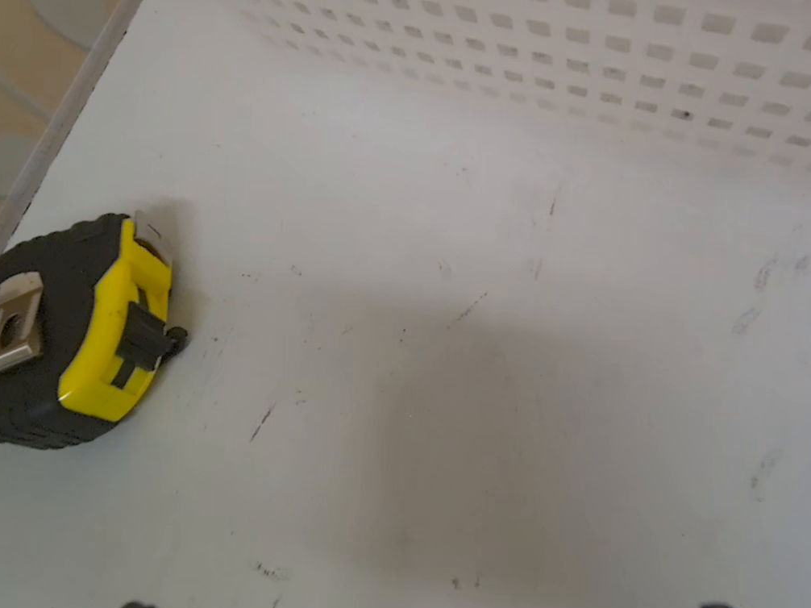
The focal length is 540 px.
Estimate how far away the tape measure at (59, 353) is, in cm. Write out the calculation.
Physical span ≈ 7.0 cm
Endpoints: (23, 243), (88, 439)
Span in pixels = √((88 − 23)² + (439 − 243)²) = 206 px
Distance = focal length × physical span / span in pixels = 540 × 7.0 / 206 = 18.3 cm
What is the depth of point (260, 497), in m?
0.180
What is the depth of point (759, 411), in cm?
16.3
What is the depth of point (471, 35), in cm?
16.1
